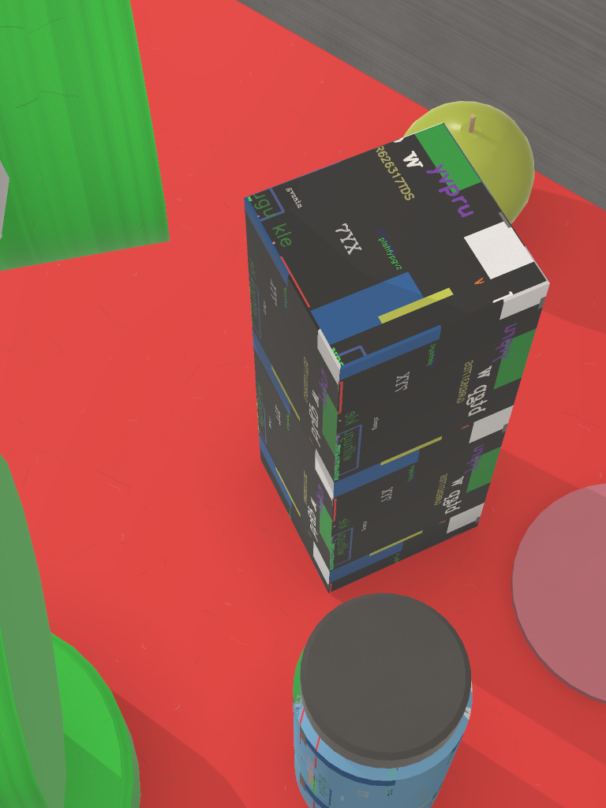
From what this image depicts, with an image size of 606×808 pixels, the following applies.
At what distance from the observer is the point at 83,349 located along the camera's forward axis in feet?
2.103

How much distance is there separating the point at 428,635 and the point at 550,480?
189mm

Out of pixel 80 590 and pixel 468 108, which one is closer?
pixel 80 590

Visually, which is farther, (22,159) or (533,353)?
(533,353)

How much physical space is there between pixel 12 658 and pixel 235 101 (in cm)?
43.3

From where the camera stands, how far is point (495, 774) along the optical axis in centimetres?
54.8

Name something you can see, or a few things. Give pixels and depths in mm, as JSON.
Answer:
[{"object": "jar", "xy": [379, 705], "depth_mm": 428}]

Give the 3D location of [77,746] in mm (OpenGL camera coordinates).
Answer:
(-87, -132, -518)

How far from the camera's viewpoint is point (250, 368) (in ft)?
2.087

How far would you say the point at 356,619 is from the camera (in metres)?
0.442

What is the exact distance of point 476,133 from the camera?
0.623 m

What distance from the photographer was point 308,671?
1.422 feet

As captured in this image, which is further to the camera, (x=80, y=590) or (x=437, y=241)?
(x=80, y=590)

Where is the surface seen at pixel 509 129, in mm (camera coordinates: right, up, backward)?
(97, 128, -630)

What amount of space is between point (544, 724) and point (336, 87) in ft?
1.150

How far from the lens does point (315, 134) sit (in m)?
0.701

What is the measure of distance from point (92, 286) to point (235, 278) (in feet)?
0.229

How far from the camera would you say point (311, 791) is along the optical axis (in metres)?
0.505
